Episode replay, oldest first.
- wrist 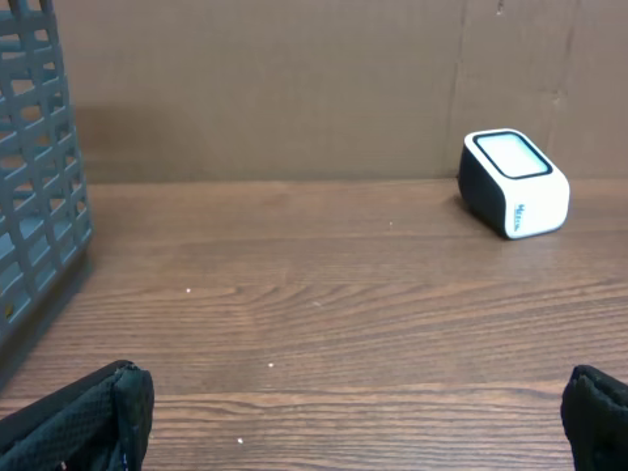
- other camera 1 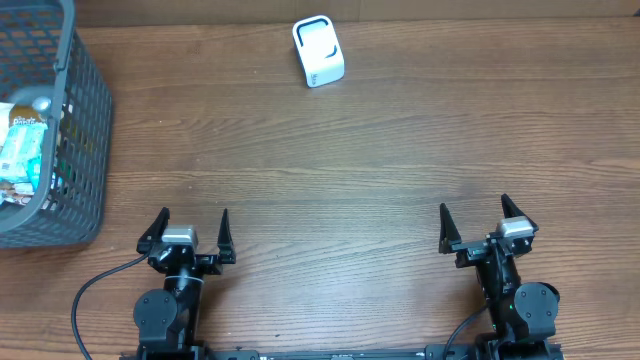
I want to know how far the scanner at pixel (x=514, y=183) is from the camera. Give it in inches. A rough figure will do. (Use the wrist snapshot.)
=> Approx. 18 in.
